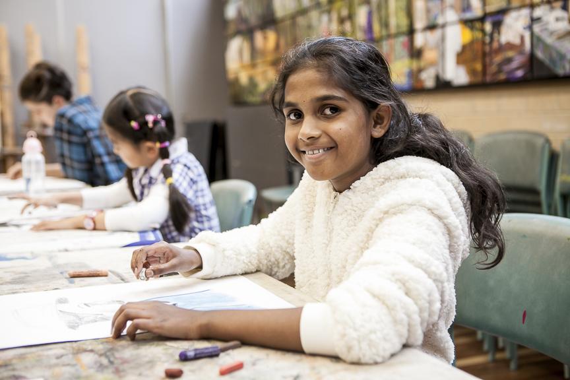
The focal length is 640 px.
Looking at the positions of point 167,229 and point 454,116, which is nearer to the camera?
point 167,229

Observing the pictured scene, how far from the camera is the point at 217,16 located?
6.53 meters

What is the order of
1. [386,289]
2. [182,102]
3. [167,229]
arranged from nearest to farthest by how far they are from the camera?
[386,289] < [167,229] < [182,102]

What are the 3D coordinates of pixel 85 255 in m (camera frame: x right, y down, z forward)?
(-0.46, 0.15, 1.46)

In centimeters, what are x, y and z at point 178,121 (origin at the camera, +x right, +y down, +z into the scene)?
(-108, -70, 648)

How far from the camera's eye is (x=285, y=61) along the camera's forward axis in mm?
1153

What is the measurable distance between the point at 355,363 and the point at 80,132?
280 cm

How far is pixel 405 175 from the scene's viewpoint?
1.00m

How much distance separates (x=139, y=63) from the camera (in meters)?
6.21

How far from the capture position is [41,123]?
17.3 ft

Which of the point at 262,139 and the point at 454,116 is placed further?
the point at 262,139

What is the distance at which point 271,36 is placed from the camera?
544 cm

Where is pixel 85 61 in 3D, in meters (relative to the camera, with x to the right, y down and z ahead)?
(-1.79, -1.16, 5.72)

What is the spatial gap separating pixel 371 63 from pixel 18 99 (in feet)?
16.8

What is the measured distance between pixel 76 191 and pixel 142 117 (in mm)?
456

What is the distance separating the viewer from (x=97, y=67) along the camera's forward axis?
5984 mm

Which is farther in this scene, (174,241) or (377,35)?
(377,35)

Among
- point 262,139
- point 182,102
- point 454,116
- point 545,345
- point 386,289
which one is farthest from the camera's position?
point 182,102

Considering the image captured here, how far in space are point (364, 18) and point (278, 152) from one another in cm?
144

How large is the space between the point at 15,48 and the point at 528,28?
4360 millimetres

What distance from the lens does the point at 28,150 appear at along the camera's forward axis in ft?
9.04

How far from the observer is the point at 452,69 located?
357cm

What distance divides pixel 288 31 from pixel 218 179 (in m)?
1.74
